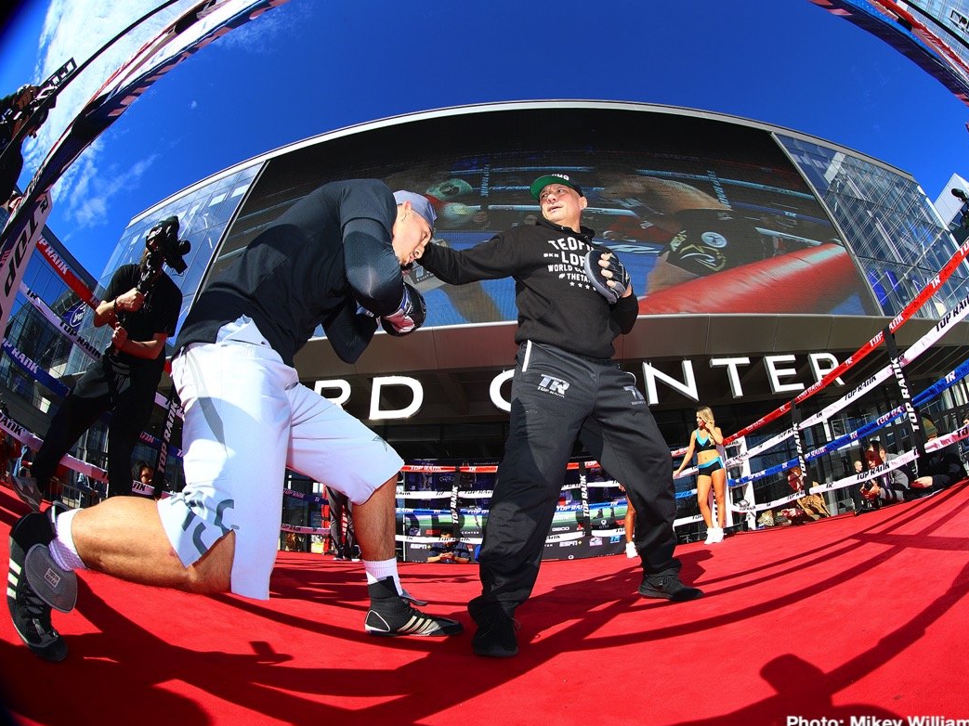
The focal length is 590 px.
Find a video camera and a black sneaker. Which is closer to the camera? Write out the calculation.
Video camera: at (163, 251), depth ≈ 219.9 cm
Black sneaker: at (25, 595), depth ≈ 131.4 cm
Depths: 131.4 < 219.9
Answer: black sneaker
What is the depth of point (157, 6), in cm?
182.8
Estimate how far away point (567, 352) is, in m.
2.559
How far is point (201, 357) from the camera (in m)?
1.537
